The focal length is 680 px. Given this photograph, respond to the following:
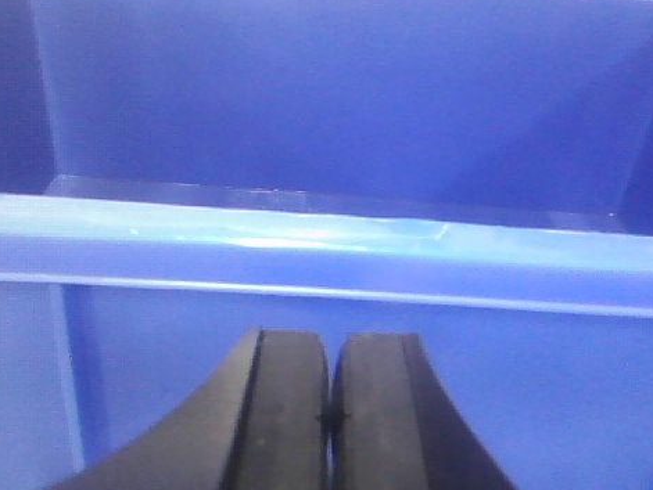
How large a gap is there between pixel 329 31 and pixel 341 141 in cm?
8.1

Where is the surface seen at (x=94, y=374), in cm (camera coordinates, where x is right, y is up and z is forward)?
(-6.7, -3.8, 20.0)

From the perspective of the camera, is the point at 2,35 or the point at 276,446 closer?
the point at 276,446

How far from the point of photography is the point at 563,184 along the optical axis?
52.3cm

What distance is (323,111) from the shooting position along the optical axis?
19.12 inches

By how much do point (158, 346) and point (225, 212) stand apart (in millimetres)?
46

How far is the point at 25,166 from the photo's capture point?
0.441 m

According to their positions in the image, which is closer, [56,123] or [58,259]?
[58,259]

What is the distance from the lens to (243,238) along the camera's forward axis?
0.163m

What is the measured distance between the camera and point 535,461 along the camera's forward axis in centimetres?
22.7

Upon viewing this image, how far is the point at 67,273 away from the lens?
169mm

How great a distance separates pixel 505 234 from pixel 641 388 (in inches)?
2.87

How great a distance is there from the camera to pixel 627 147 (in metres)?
0.508

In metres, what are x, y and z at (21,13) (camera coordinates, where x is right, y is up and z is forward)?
(-0.190, 0.145, 0.422)

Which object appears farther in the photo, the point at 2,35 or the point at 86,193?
the point at 86,193

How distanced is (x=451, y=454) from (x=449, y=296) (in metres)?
0.083

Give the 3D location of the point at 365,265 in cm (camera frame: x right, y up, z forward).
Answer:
(0.9, -0.5, 16.3)

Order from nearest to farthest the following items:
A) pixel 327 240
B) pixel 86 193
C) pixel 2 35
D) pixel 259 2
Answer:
pixel 327 240 → pixel 2 35 → pixel 259 2 → pixel 86 193

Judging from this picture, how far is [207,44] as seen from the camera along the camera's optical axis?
0.459 m

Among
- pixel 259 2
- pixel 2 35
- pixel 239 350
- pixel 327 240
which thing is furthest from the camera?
pixel 259 2

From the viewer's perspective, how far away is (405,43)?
0.464m

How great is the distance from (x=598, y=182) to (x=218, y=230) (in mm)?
428

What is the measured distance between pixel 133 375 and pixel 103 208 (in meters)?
0.055
